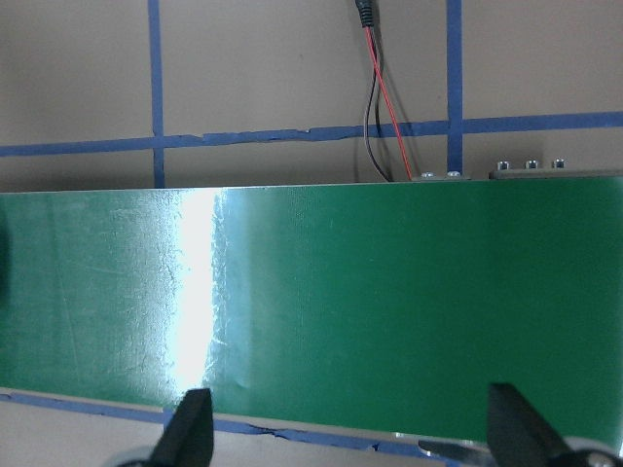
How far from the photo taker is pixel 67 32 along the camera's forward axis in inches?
15.41

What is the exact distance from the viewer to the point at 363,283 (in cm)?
27.0

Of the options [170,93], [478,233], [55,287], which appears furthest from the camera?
[170,93]

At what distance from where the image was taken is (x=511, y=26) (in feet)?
0.992

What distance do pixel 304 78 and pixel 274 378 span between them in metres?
0.217

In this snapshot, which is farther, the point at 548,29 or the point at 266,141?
the point at 266,141

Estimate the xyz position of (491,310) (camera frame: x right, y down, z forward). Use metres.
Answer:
(0.099, 0.044, 0.253)

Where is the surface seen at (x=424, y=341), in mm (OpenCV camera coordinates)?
(64, 63, 263)

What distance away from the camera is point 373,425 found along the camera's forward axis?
0.270 m

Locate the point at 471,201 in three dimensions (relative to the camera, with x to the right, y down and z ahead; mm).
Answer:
(87, -17, 251)

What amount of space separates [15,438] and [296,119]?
419mm

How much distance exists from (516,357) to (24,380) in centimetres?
34.6

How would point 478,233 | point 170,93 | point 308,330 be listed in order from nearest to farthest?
point 478,233
point 308,330
point 170,93

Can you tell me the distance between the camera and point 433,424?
0.262m

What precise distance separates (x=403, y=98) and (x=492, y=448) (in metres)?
0.244

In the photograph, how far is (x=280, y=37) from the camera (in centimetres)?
34.3

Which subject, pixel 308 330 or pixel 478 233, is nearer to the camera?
pixel 478 233

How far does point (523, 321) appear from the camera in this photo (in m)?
0.250

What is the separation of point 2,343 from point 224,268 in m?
0.198

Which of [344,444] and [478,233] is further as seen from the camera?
[344,444]

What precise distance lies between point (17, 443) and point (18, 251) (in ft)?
0.772

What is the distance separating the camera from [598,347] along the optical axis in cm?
24.1

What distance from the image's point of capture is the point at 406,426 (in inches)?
10.47
